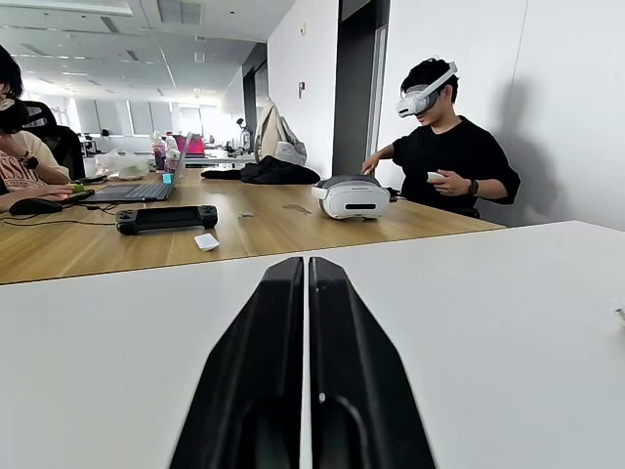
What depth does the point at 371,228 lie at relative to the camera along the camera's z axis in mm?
697

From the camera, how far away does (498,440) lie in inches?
7.96

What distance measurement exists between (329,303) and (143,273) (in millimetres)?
444

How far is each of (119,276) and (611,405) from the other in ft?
1.816

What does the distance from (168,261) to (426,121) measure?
3.781 ft

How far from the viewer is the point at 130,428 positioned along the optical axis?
20.4cm

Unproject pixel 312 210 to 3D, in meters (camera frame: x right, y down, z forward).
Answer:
(-0.003, -0.117, 0.836)

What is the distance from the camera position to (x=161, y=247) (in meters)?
0.530

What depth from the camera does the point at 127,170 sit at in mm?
1272

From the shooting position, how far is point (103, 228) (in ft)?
2.033

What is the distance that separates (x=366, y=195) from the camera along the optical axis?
725mm

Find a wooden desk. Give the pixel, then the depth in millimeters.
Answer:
[126, 250], 514 millimeters

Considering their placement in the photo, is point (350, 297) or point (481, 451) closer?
point (350, 297)

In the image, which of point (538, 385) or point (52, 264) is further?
point (52, 264)

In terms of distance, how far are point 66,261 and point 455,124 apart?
1.339 meters

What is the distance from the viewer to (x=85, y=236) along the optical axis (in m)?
0.566

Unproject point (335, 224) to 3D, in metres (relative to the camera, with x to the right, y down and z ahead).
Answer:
(0.052, -0.068, 0.722)

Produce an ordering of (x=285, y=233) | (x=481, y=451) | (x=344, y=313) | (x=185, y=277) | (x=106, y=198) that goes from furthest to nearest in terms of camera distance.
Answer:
(x=106, y=198), (x=285, y=233), (x=185, y=277), (x=481, y=451), (x=344, y=313)
